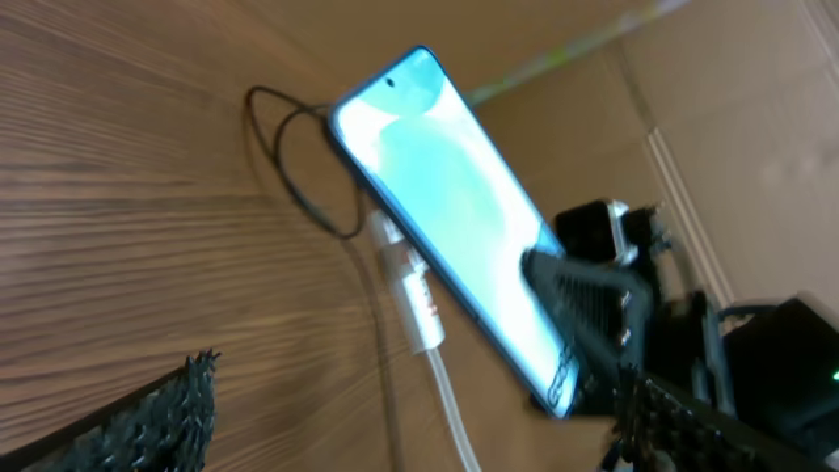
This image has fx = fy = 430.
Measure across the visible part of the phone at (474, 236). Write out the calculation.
Real size ≈ 15.6 cm
Edge pixels: (371, 80), (574, 386)
Size in pixels = √((574 - 371)² + (386 - 80)²) = 367 px
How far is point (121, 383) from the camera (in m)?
0.242
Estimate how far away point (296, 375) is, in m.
0.368
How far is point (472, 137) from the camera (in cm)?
18.6
